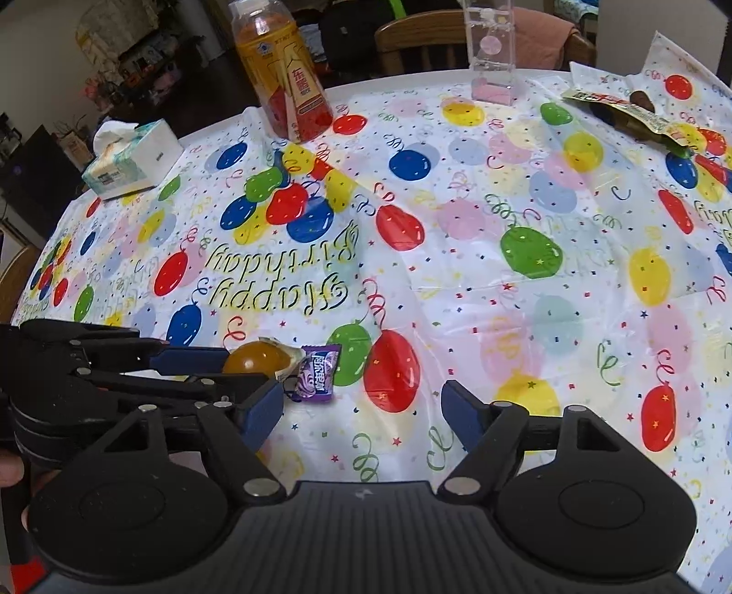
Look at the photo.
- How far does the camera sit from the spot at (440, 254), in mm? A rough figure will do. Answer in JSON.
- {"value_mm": 234}
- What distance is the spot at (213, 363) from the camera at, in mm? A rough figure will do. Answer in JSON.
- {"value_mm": 200}
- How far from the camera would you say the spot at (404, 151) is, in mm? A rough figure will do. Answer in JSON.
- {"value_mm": 300}
